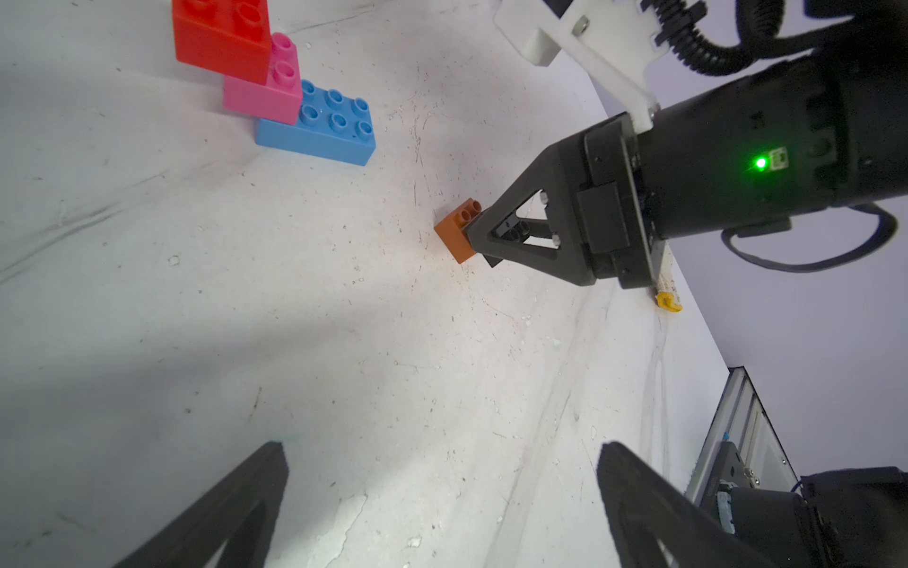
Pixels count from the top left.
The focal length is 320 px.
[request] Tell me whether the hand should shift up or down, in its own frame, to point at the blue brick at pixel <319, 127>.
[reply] up
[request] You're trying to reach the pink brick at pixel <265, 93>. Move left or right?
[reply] left
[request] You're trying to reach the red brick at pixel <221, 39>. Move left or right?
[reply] left
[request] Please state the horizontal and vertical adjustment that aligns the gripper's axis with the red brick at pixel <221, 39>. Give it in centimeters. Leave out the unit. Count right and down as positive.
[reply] (-8.6, -11.0)
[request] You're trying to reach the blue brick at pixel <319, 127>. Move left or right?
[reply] left
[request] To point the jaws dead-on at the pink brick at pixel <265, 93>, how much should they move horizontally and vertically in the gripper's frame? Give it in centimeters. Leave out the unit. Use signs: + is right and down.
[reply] (-8.3, -9.3)
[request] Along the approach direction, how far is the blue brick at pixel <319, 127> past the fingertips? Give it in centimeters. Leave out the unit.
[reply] 13.3
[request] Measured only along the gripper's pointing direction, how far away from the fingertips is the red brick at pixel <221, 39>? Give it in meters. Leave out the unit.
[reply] 0.086
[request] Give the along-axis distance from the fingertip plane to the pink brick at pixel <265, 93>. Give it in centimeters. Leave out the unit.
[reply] 10.6
